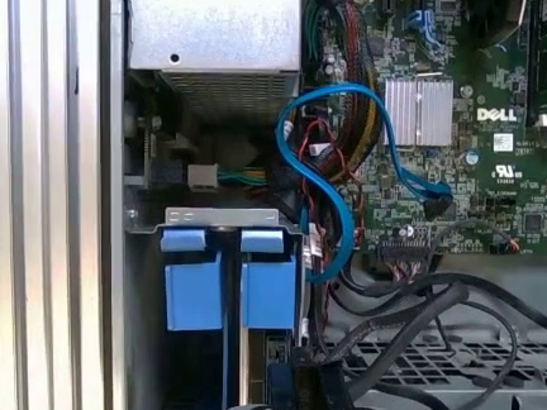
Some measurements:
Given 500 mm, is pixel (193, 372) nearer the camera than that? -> Yes.
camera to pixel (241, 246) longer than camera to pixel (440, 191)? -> No.
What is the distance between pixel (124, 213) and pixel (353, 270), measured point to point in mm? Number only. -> 191
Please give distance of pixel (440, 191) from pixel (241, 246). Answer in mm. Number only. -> 183
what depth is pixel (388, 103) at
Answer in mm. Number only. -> 326
